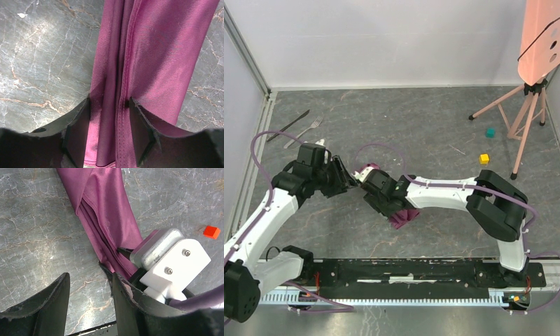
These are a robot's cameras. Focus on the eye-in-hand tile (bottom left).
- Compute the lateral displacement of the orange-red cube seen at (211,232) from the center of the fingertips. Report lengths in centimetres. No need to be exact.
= 31 to the right
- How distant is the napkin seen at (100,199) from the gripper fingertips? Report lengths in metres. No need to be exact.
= 0.14
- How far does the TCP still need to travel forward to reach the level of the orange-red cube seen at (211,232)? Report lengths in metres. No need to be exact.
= 0.24
